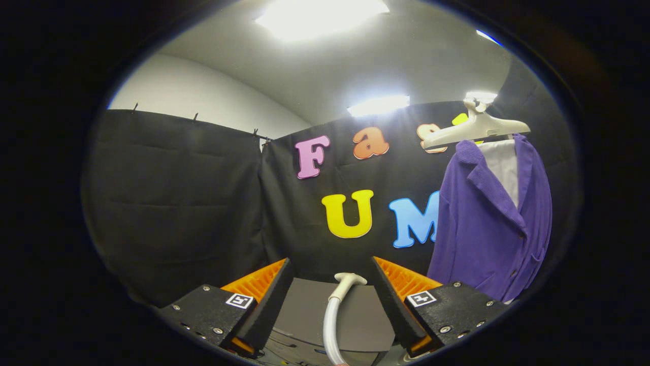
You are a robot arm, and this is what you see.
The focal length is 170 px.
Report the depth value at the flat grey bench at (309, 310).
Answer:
It's roughly 33.1cm from the lens.
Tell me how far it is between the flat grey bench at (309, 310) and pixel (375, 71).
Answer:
About 269.9cm.
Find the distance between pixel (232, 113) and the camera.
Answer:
About 131.0cm.
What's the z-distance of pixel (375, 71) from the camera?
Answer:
The depth is 167.4cm.
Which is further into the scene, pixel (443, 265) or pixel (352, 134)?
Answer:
Looks like pixel (352, 134).
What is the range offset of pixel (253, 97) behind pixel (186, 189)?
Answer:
93.4cm.
